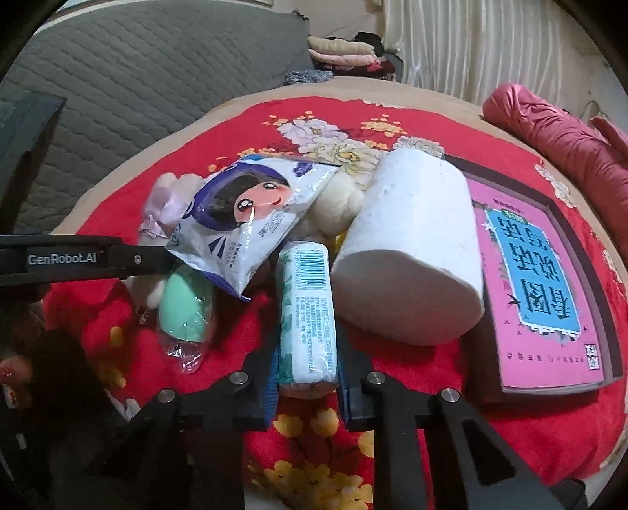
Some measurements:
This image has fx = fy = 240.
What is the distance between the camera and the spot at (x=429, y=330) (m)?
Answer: Somewhere near 0.126 metres.
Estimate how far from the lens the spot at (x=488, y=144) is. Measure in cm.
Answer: Close to 41.8 centimetres.
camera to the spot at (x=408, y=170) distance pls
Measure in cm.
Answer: Roughly 14.3 centimetres.
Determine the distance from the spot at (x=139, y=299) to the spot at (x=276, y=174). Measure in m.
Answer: Approximately 0.128 metres.
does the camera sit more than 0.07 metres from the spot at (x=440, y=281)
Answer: Yes.
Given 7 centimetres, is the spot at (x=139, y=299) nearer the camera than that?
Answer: No.
